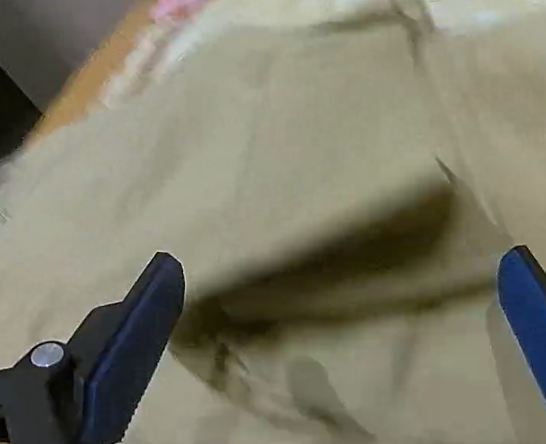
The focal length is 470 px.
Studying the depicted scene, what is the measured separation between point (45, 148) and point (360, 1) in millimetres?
314

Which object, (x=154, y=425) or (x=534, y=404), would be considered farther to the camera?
(x=154, y=425)

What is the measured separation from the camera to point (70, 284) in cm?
26.6

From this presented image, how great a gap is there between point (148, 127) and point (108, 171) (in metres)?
0.04

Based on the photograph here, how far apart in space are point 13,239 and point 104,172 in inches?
3.66

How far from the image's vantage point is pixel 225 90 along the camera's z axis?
0.920 ft

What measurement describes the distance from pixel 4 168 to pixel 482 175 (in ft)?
1.62

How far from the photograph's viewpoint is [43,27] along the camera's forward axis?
0.82 meters

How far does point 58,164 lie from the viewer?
367 mm

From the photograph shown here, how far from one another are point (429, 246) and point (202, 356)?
9.8 cm

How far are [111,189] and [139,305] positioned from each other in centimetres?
22.4

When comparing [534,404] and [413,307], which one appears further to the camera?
[413,307]

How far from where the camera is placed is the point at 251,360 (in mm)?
175

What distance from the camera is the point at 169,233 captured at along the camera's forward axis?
0.24 metres

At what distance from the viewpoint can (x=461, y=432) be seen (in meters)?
0.12

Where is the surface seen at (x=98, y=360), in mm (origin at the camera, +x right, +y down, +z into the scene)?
(-33, 26, 81)

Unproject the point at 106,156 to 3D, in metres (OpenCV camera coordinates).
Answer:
(-0.124, -0.044, 0.331)

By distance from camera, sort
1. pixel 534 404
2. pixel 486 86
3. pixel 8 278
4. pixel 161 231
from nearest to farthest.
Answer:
pixel 534 404, pixel 486 86, pixel 161 231, pixel 8 278

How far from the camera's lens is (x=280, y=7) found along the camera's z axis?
356mm

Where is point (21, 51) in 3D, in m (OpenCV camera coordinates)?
(-0.583, -0.347, 0.903)

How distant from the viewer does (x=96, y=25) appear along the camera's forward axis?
786mm

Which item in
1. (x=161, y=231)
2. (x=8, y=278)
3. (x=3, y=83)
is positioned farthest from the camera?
(x=3, y=83)

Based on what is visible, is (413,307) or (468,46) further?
(468,46)
